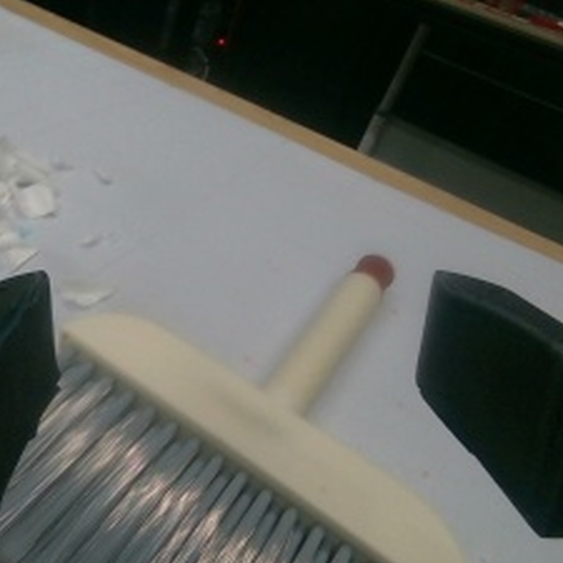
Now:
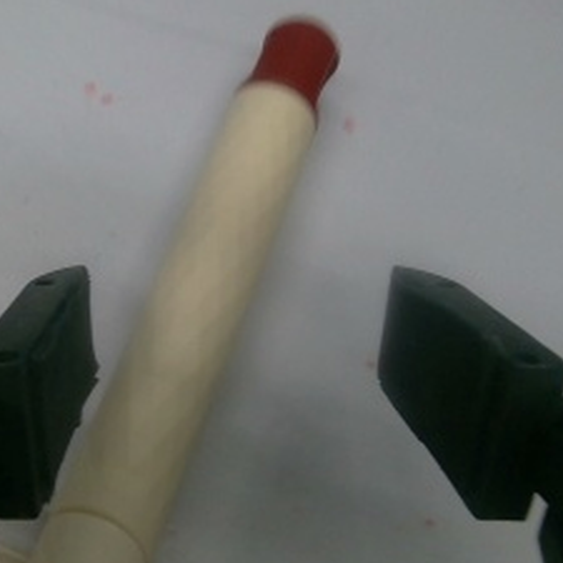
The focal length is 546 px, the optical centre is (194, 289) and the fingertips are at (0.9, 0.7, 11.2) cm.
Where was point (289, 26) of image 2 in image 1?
[372, 256]
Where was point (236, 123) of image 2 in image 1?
[346, 285]
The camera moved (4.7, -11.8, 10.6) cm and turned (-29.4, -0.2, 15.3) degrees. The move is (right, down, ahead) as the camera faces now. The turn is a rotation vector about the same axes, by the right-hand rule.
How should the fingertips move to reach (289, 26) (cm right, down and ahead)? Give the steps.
In image 1: (372, 256)
Lens distortion: small
Without the rotation = (372, 256) rotated by (29.4, 0.2, -15.3) degrees = (351, -123)
Shift in y = -123 - 26 = -149 px
Pixels from centre = -123 - 289 = -412 px
Depth = (focal length * move down - pixels from centre * move ahead) / shift = (546 * (-11.8) - (-412) * 10.6) / (-149) = (-6442.8 - (-4367.2)) / (-149) = -2075.6 / (-149) = 13.9 cm
Right of the camera = (x - centre x) * depth / focal length = (289 - 194) * 13.9 / 546 = 2.4 cm
Down from the camera = (y - centre y) * depth / focal length = (26 - 289) * 13.9 / 546 = -6.7 cm
From the fingertips = (right, down, depth) - fingertips = (2.4, -6.7, 13.9) - (0.9, 0.7, 11.2) = (1.5, -7.4, 2.7) cm
Between the fingers? no
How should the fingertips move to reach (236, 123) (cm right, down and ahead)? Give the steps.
In image 1: (346, 285)
Lens distortion: small
Without the rotation = (346, 285) rotated by (29.4, 0.2, -15.3) degrees = (325, -72)
Shift in y = -72 - 123 = -195 px
Pixels from centre = -72 - 289 = -361 px
Depth = (focal length * move down - pixels from centre * move ahead) / shift = (546 * (-11.8) - (-361) * 10.6) / (-195) = (-6442.8 - (-3826.6)) / (-195) = -2616.2 / (-195) = 13.4 cm
Right of the camera = (x - centre x) * depth / focal length = (236 - 194) * 13.4 / 546 = 1.0 cm
Down from the camera = (y - centre y) * depth / focal length = (123 - 289) * 13.4 / 546 = -4.1 cm
From the fingertips = (right, down, depth) - fingertips = (1.0, -4.1, 13.4) - (0.9, 0.7, 11.2) = (0.1, -4.8, 2.2) cm
Between the fingers? no
